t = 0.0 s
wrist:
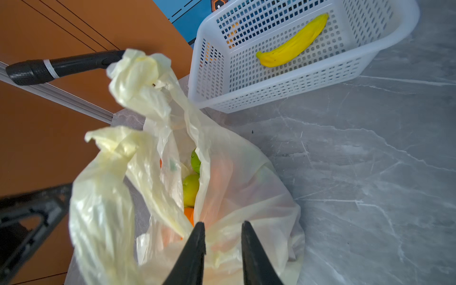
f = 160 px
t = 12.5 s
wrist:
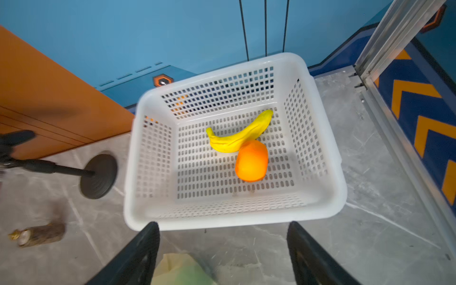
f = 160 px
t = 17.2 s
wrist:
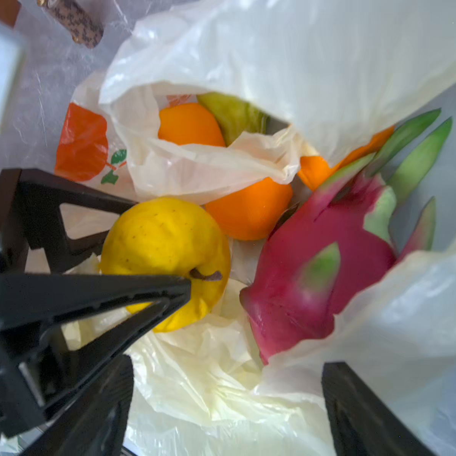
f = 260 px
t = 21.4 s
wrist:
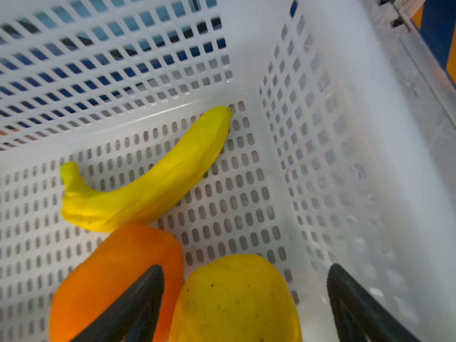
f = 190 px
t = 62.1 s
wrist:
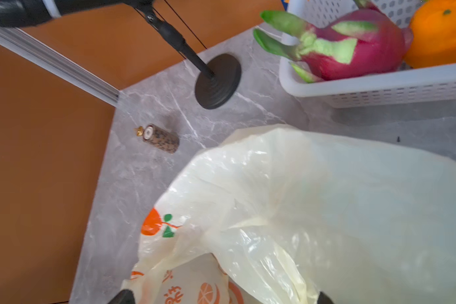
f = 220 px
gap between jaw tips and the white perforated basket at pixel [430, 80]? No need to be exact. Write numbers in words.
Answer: two hundred twenty-two millimetres
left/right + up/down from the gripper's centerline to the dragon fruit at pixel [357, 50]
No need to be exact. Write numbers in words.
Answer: right by one hundred thirty-three millimetres, up by ninety-one millimetres
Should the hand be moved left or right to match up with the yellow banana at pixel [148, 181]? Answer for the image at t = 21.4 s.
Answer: left
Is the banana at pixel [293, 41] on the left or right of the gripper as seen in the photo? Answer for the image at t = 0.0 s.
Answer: right
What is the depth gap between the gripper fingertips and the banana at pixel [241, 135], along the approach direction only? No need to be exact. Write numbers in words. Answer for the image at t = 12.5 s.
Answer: two hundred thirty-nine millimetres
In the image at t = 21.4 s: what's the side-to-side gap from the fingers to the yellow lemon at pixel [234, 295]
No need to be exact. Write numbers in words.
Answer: left by four millimetres
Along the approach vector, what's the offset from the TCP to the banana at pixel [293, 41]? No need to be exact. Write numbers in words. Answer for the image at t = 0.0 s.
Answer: three hundred thirteen millimetres
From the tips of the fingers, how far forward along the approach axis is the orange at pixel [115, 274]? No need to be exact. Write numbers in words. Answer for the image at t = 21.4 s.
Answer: seven millimetres
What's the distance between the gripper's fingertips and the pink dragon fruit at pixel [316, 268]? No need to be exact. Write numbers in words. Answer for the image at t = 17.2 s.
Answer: sixty-five millimetres
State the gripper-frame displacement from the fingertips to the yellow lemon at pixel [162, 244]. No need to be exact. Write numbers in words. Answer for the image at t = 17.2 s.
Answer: left by thirty-one millimetres, up by eighteen millimetres, forward by fifty-one millimetres
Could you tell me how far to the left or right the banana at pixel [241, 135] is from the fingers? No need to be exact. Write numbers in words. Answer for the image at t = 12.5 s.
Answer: right by forty-three millimetres
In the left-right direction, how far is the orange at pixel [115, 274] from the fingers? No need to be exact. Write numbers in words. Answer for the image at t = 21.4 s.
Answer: left by sixty-eight millimetres
